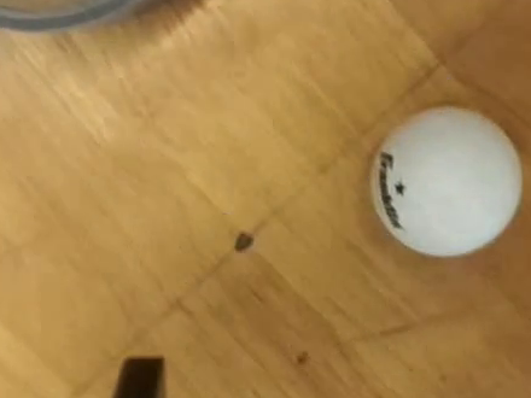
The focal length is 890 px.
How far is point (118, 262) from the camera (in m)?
0.274
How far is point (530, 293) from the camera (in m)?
0.272
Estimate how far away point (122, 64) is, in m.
0.257
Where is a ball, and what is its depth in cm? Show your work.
Position in the image: (445, 186)
Edge pixels: (387, 227), (507, 137)
Apparent size = √((507 - 387)² + (227 - 137)²) = 150 px
Physical size ≈ 3.9 cm
Distance from the camera = focal length · physical size / apparent size = 890 · 3.9 / 150 = 23.1 cm
